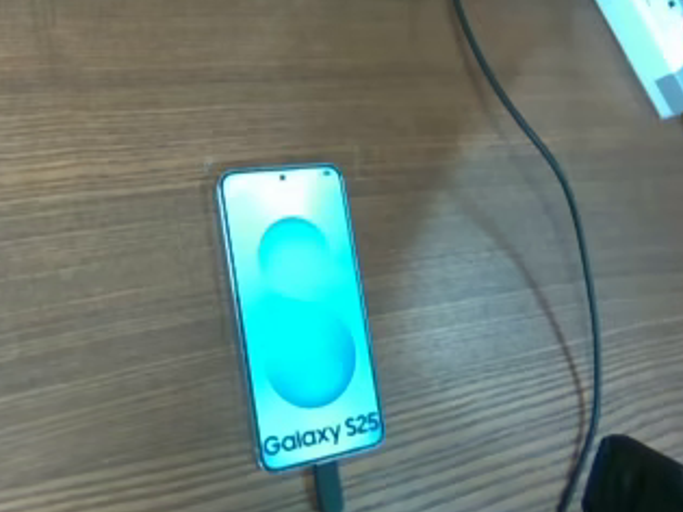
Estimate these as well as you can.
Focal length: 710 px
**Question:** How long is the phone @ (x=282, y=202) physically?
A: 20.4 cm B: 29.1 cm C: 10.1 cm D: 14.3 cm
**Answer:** D: 14.3 cm

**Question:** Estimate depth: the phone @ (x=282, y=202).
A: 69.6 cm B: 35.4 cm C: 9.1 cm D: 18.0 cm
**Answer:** B: 35.4 cm

